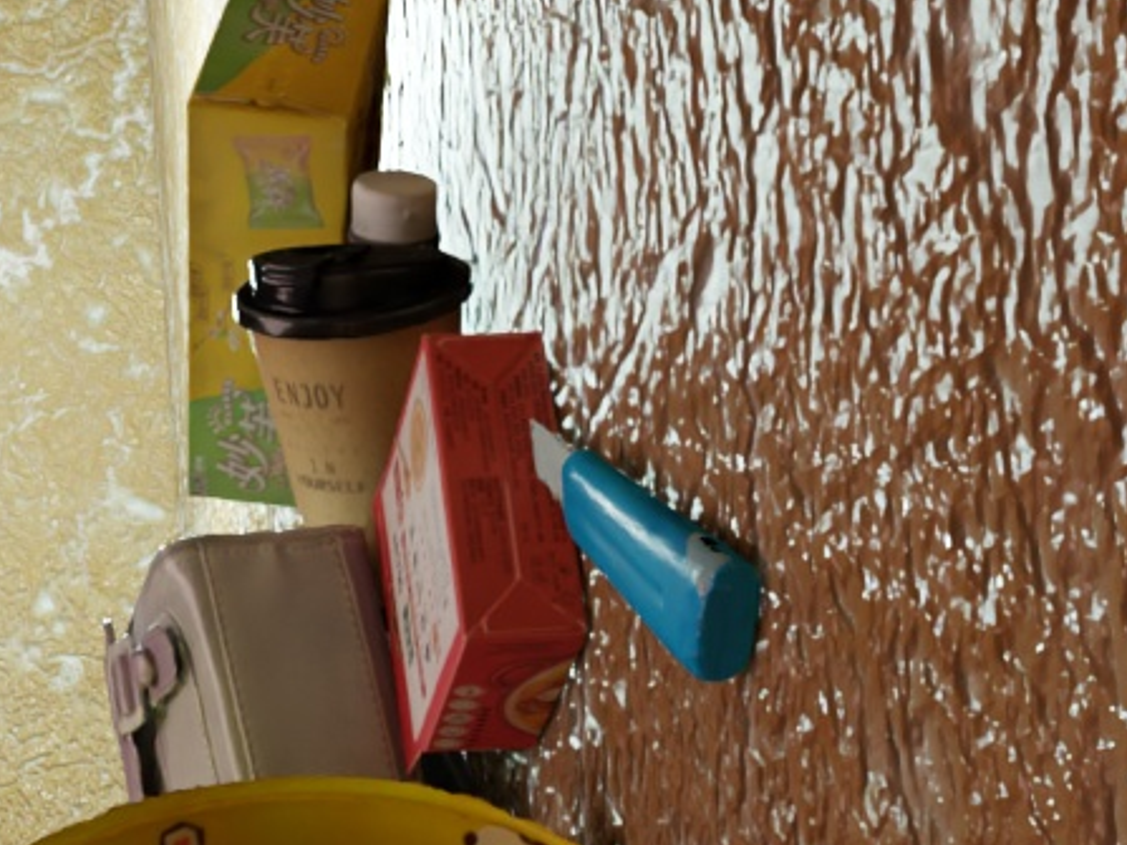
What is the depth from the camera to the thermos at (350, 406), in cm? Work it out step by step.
Opposite edges: (352, 241), (352, 529)
Actual span across the view ≈ 11.3 cm
Span in the image = 529 - 241 = 288 px
Focal length ≈ 2310 px
Depth = focal length × actual span / span in the image = 2310 × 11.3 / 288 = 90.6 cm
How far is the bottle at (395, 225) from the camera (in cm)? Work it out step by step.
Opposite edges: (360, 174), (369, 525)
Actual span across the view ≈ 15.0 cm
Span in the image = √((369 - 360)² + (525 - 174)²) = 351 px
Depth = focal length × actual span / span in the image = 2310 × 15.0 / 351 = 98.7 cm
